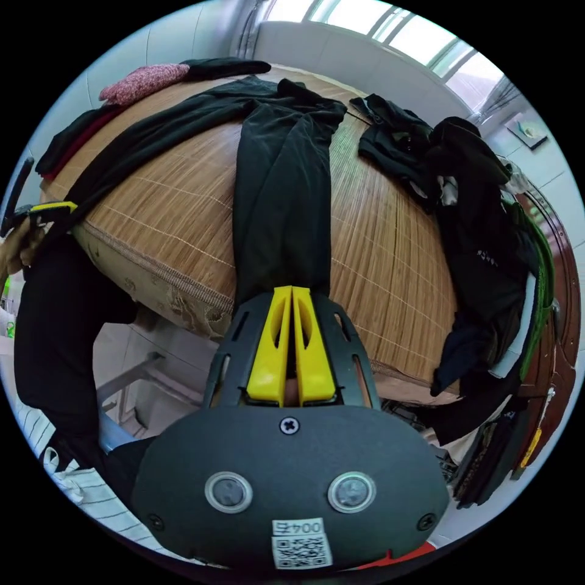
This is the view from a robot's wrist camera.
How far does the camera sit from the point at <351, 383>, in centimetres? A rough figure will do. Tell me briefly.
Seen from the camera, the point at <351, 383> lies at a depth of 6 centimetres.

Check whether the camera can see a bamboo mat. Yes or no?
Yes.

